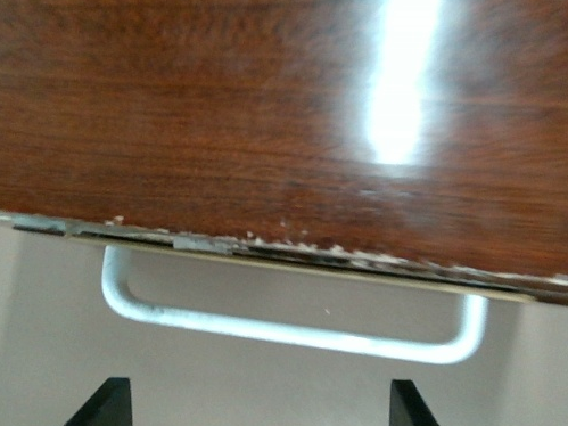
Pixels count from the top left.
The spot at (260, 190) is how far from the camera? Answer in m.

0.142 meters.

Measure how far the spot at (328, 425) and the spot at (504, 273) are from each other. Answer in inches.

9.5 inches.

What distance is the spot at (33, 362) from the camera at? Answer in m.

0.342 meters.

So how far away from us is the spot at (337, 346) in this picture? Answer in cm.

18.8 centimeters.

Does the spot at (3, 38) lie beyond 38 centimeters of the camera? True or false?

False.

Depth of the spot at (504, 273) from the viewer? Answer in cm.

13.5 centimeters.

